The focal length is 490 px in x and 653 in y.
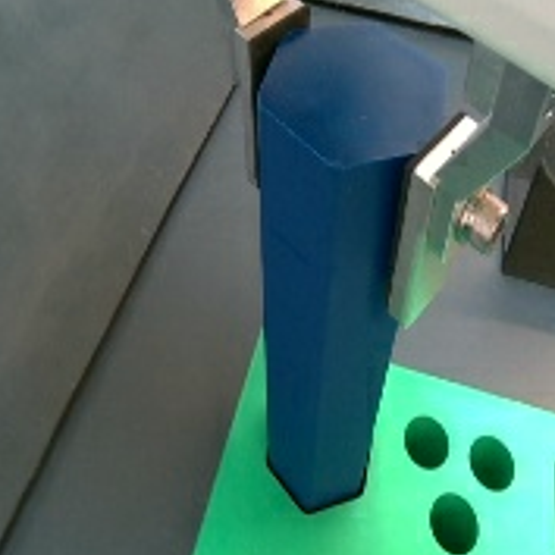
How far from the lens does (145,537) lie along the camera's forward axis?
0.26 meters

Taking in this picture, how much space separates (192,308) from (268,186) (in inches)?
8.15

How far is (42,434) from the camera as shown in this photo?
0.29m

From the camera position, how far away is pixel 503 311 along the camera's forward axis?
328mm

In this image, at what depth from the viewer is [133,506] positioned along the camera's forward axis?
27.1 cm

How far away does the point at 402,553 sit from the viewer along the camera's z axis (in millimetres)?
204

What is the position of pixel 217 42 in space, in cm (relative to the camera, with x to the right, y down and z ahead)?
(-5.3, -15.9, 45.8)

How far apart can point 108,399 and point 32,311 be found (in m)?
0.06

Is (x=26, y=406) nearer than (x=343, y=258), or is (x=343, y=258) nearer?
(x=343, y=258)

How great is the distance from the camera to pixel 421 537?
20.7 cm

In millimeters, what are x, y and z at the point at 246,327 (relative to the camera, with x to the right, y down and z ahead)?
(-20, 25, 329)

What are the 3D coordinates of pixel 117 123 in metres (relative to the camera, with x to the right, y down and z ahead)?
(-0.112, -0.081, 0.358)

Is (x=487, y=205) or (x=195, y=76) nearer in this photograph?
(x=487, y=205)

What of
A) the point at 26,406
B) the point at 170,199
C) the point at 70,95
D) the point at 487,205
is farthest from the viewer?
the point at 170,199

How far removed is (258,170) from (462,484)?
0.15 meters

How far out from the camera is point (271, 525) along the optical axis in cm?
21.3

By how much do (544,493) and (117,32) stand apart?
35.0 centimetres

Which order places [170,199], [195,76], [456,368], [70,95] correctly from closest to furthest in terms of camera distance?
[456,368] < [70,95] < [170,199] < [195,76]

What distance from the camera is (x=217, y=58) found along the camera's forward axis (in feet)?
1.49

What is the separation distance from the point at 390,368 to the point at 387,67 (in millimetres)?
142

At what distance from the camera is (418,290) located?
0.439 feet

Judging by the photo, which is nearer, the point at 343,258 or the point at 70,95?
the point at 343,258

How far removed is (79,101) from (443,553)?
0.981 ft
